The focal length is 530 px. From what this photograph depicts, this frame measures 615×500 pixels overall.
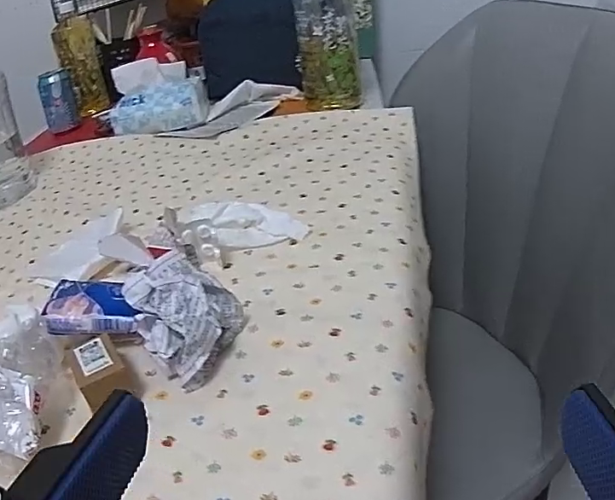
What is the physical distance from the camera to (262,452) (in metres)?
0.262

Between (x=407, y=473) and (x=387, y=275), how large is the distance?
16.5 centimetres

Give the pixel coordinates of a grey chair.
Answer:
[548, 201]

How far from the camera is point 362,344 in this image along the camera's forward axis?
32.4cm

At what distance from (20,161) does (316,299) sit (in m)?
0.494

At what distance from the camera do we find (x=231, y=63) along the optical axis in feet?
2.587

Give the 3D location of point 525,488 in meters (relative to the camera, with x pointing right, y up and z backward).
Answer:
(0.242, -0.273, -0.513)

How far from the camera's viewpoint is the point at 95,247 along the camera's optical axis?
1.504 feet

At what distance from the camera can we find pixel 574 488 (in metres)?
0.894

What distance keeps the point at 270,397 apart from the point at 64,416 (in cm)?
13.5

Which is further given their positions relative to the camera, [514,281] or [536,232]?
[514,281]

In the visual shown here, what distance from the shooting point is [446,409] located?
625mm

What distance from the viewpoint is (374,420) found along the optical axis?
10.69 inches

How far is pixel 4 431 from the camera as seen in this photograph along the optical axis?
0.870ft

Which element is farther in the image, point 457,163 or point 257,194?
point 457,163

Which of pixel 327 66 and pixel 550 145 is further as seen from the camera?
pixel 327 66

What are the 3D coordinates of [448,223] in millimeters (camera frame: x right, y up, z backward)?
(203, 37, -739)

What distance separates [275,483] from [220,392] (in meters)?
0.076
